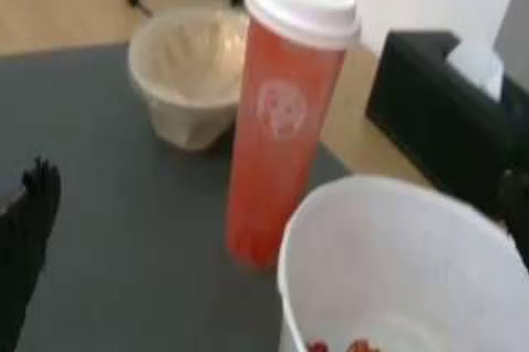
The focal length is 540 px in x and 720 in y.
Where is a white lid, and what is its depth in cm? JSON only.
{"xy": [310, 10], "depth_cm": 38.0}
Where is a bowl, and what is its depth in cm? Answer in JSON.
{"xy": [188, 54], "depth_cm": 64.1}
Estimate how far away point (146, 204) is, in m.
0.515
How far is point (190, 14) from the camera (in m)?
0.647
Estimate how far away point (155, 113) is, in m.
0.554
